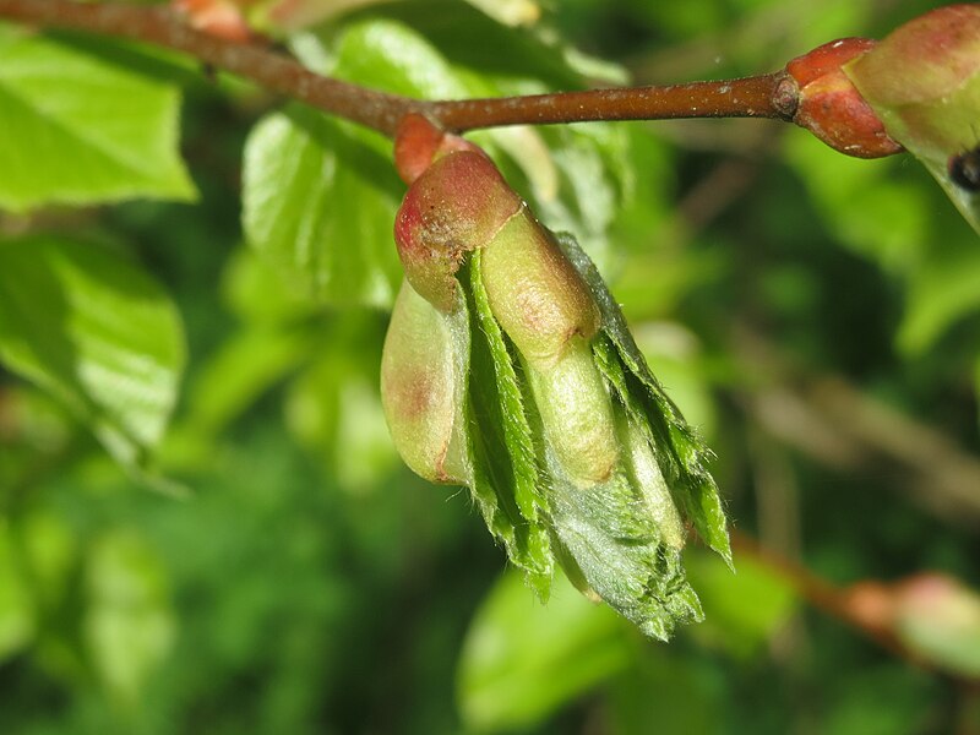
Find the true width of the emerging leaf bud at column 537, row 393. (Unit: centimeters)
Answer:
1.2
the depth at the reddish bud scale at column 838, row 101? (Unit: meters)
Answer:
0.081
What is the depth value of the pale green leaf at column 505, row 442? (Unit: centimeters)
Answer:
8.5
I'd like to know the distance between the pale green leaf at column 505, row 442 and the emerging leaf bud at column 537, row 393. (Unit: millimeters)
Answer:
3
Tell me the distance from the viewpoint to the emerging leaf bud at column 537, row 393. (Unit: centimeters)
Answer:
8.3
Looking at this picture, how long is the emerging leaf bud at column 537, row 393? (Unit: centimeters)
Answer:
2.7
